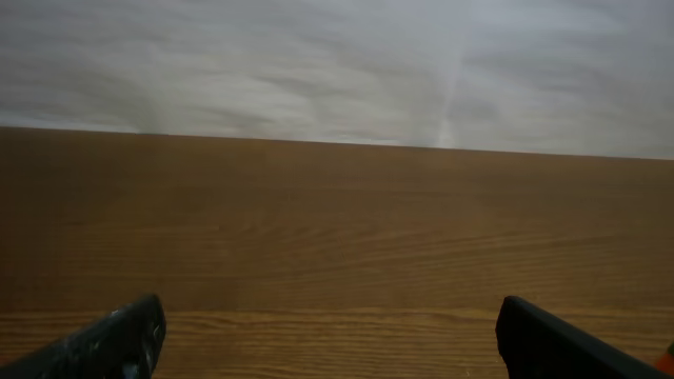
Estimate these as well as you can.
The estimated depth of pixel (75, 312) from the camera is 290 millimetres.
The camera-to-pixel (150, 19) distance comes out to 520 millimetres.
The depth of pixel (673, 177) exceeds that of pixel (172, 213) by 220 millimetres.
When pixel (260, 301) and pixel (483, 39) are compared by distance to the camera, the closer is pixel (260, 301).
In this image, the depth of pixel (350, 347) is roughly 284 millimetres.
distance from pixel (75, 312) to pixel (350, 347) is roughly 237 millimetres
